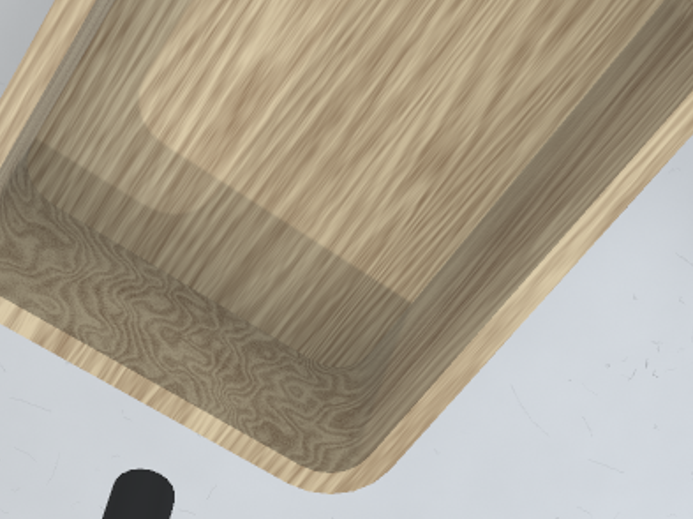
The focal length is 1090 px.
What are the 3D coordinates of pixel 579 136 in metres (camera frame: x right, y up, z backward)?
(0.064, 0.034, -0.301)

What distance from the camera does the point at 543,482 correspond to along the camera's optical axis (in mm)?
381

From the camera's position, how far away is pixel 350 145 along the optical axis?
1.064 ft

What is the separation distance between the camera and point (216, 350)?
0.327 meters

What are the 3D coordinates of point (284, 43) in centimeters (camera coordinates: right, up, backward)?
(-1.7, 6.0, -31.2)

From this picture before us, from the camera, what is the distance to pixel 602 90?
30.5 cm

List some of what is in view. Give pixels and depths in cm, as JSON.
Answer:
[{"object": "bin", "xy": [339, 135], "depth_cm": 32.3}]

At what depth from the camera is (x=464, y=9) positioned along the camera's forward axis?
30.6 cm

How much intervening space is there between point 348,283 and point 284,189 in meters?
0.037

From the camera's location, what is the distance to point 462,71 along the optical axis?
0.313 meters

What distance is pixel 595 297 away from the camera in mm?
347

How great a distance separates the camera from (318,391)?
1.126 ft
